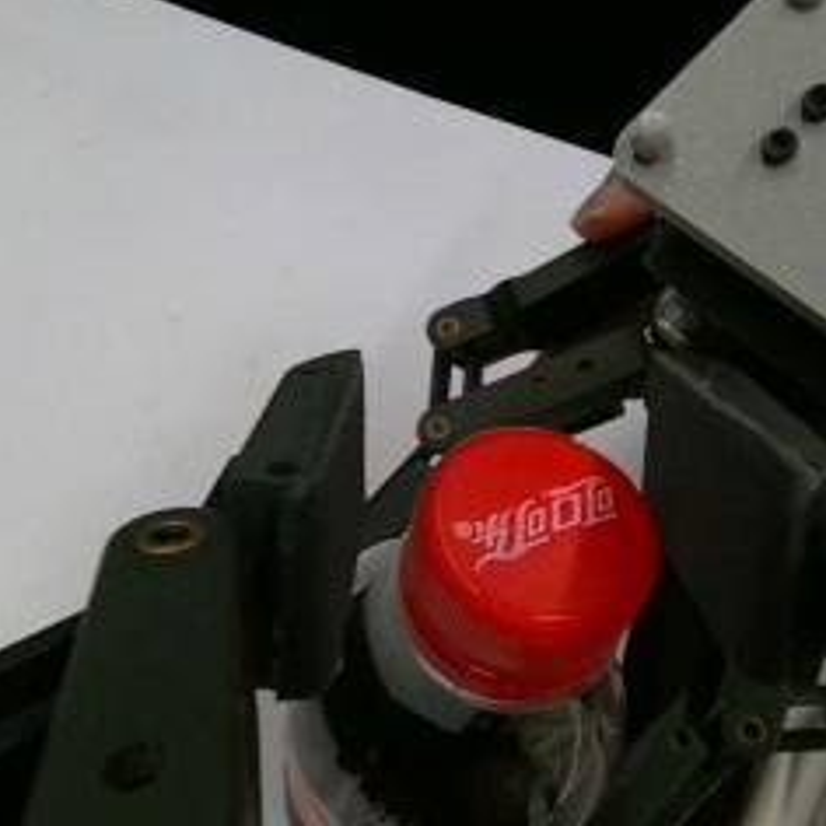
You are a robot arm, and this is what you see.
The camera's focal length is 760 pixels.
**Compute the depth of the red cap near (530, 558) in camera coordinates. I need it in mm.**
86

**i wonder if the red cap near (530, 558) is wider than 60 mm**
no

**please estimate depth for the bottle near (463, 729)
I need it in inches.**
4.4

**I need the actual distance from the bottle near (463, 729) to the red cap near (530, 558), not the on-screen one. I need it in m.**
0.041

